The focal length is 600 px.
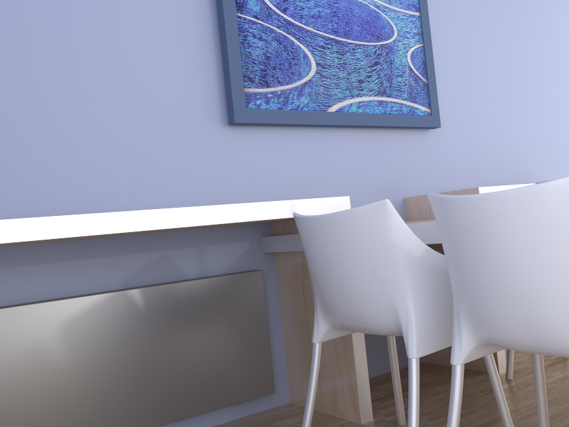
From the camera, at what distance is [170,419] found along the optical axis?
2189mm

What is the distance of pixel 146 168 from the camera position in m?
2.30

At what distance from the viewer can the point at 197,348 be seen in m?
2.27

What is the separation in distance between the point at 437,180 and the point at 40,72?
203cm

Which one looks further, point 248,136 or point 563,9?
point 563,9

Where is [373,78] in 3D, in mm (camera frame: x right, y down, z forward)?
(434, -656, 2919)

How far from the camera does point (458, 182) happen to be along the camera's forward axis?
3.32m

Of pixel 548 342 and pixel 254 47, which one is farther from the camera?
pixel 254 47

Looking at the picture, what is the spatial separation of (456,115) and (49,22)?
2165 mm

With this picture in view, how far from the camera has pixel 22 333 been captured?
1.94 meters

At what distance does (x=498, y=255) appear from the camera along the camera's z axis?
50.1 inches

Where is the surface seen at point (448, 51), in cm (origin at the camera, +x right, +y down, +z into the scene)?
(92, -91, 336)

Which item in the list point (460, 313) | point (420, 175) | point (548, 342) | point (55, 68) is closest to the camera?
point (548, 342)

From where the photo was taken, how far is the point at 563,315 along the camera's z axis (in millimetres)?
1205

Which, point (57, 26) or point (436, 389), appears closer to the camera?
point (57, 26)

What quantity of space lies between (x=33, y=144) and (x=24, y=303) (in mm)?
537

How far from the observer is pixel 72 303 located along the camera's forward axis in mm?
2032

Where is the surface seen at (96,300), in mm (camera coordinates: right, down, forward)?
(-643, 298, 2077)

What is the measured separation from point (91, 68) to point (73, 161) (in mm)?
351

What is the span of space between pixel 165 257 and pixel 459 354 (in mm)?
1240

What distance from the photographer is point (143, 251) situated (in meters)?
2.27

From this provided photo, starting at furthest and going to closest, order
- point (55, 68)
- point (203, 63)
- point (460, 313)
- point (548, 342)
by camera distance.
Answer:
1. point (203, 63)
2. point (55, 68)
3. point (460, 313)
4. point (548, 342)

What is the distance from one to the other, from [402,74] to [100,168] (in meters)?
1.61
